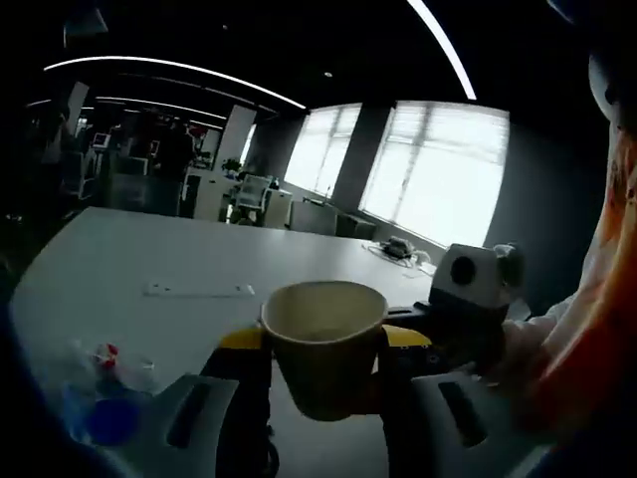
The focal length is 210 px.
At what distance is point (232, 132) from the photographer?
475.1 centimetres

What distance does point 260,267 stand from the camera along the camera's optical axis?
690mm

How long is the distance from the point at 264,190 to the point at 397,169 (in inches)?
82.60

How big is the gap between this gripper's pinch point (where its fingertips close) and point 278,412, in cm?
25.1

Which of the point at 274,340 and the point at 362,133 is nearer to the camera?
the point at 274,340

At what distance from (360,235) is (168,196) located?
204.7 cm

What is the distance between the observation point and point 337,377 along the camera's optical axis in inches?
3.27

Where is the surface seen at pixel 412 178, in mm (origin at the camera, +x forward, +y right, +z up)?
(2380, 1084, 721)

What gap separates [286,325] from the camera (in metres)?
0.11

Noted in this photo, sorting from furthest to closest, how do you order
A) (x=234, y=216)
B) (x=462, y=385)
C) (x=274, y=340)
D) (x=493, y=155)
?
(x=234, y=216) > (x=493, y=155) > (x=274, y=340) > (x=462, y=385)

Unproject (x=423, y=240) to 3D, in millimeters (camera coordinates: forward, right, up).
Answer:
(2198, 1113, -38)

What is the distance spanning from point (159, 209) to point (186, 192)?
217.4cm

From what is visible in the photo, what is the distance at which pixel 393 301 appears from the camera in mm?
767

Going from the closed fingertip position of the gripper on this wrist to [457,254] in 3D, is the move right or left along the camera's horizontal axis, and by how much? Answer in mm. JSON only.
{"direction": "right", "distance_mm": 118}

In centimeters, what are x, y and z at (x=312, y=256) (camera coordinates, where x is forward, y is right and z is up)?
(96.8, -5.9, -8.9)

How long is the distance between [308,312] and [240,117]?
6.09 metres

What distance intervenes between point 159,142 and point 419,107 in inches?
144.63

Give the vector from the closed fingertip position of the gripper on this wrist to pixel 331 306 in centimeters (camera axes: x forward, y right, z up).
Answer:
(0.1, 0.7, 0.8)

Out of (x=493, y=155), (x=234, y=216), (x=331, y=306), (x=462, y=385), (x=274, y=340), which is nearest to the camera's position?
(x=462, y=385)

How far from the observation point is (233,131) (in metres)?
4.76

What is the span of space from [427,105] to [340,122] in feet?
5.53

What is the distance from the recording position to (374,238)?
2.67 meters

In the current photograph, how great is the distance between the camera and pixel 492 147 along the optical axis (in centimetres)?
157.6

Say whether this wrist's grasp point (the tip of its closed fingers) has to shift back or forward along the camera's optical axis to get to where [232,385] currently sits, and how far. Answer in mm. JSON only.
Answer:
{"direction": "back", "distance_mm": 69}

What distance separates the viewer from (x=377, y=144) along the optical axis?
9.008 feet

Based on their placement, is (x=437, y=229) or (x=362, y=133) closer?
(x=437, y=229)

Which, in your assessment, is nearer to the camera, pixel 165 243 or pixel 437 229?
pixel 165 243
